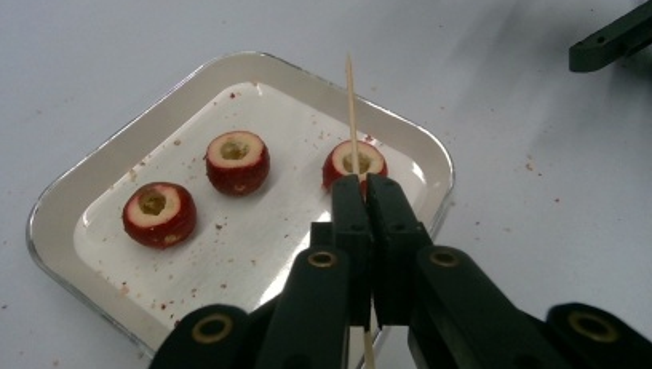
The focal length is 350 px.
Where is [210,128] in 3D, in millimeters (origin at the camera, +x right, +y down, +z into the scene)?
(-64, -31, 193)

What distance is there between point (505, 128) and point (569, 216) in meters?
0.062

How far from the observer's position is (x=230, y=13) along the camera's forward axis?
255 mm

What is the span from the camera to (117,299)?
139 millimetres

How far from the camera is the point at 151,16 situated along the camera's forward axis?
0.247m

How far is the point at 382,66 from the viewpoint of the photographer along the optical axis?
0.234 m

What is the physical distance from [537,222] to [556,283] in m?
0.031

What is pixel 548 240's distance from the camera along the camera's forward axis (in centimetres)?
17.2

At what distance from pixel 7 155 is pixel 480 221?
0.806ft

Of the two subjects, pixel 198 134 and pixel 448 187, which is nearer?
pixel 448 187

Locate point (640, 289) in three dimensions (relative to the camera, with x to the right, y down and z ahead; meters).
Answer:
(0.146, 0.049, 0.160)

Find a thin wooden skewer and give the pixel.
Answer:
[352,112]

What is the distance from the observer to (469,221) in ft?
0.574

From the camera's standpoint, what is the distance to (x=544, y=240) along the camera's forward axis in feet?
0.562

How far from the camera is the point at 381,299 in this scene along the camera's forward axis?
7.4 centimetres

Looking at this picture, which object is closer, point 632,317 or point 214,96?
point 632,317

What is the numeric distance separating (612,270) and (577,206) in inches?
1.37

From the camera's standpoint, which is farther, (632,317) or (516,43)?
(516,43)
